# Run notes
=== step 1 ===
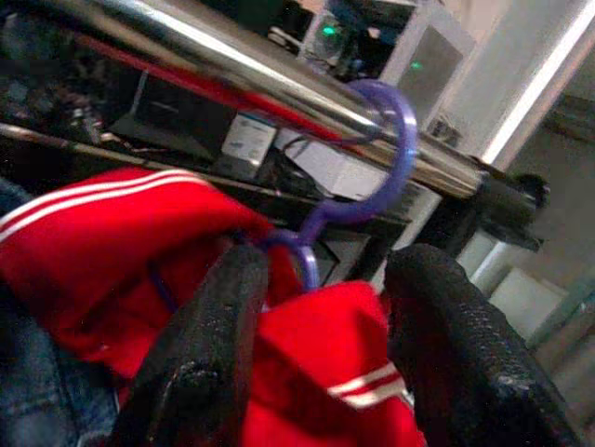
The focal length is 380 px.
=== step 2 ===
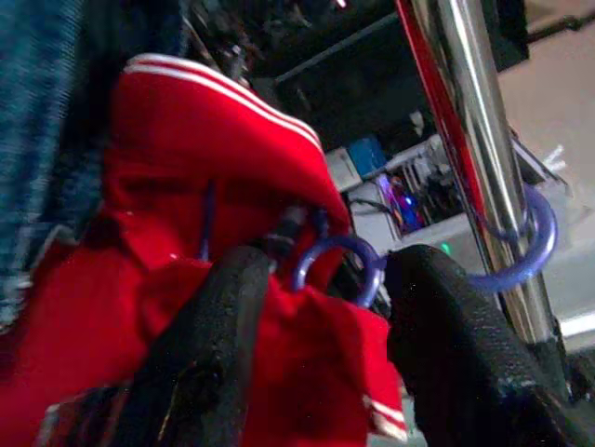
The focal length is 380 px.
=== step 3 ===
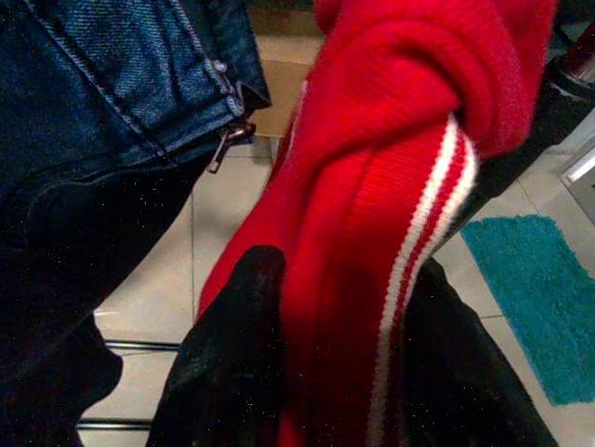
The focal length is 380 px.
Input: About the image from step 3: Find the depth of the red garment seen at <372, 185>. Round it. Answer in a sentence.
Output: The depth of the red garment seen at <372, 185> is 6 centimeters.
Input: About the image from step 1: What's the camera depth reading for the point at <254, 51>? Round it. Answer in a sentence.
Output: Looking through the camera, the point at <254, 51> is about 11 centimeters away.
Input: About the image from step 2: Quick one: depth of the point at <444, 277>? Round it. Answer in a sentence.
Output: From the lens, the point at <444, 277> is about 8 centimeters away.
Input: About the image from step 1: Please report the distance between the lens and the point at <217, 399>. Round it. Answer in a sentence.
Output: In camera coordinates, the point at <217, 399> has a depth of 6 centimeters.
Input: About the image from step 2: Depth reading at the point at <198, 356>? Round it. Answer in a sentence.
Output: The point at <198, 356> sits 6 centimeters from the camera.
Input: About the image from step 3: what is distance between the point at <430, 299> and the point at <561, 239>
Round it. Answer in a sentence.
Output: Between the point at <430, 299> and the point at <561, 239>, the distance is 114 centimeters.
